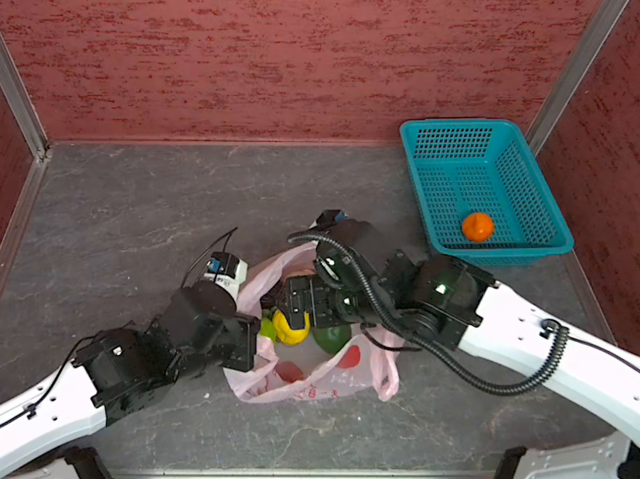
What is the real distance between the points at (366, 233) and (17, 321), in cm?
72.1
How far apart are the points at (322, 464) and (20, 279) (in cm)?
65.6
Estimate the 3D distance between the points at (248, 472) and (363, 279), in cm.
46.2
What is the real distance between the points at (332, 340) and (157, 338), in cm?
40.5
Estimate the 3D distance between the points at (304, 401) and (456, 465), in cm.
25.1
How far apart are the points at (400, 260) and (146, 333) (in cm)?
29.0
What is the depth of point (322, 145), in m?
1.265
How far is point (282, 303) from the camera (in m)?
0.705
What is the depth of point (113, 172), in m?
1.189
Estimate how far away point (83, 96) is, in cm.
117.3
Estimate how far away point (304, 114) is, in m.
1.205
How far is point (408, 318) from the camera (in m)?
0.503
